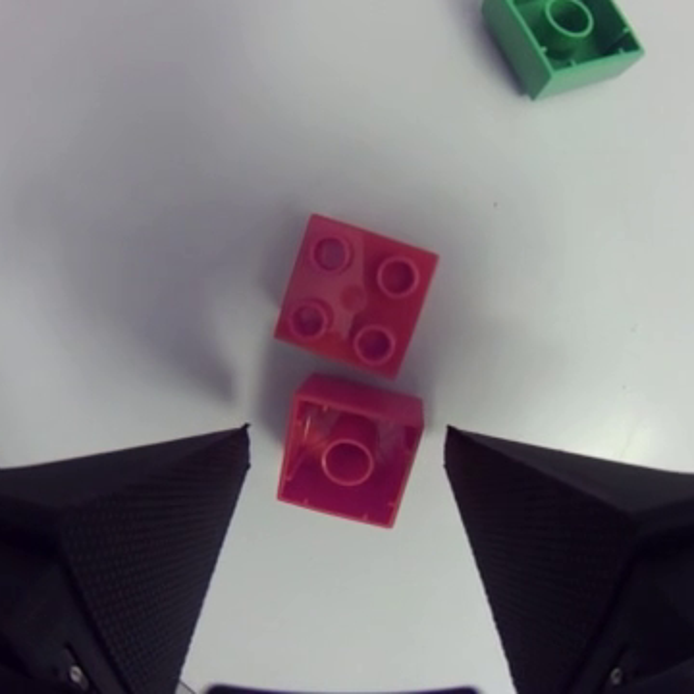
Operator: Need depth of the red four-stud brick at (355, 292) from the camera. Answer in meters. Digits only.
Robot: 0.101
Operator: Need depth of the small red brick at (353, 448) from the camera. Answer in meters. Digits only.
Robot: 0.110
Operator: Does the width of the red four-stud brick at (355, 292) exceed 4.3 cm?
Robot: no
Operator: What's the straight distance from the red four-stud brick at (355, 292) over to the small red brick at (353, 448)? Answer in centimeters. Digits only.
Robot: 4.0
